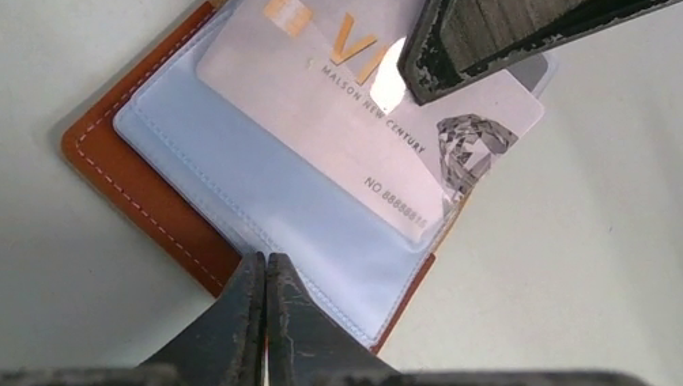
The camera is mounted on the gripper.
Prompt: Tell me the distance from the viewpoint to the surface at (536, 267). Use cm. Answer in JSON.
Response: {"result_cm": 22.5}

Prompt: Where in the image do you see the pale card, and how far from the camera (in cm)? Answer in JSON.
Response: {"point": [324, 59], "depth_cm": 15.7}

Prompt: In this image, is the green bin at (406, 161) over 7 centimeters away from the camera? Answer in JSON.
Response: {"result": null}

Prompt: Give a pixel on the reddish-brown card holder, and its distance along the optical axis in cm. Answer in JSON.
Response: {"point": [135, 177], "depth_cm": 13.8}

Prompt: Depth estimate for the surface at (355, 76), please. Use cm. Answer in JSON.
Response: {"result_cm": 16.0}

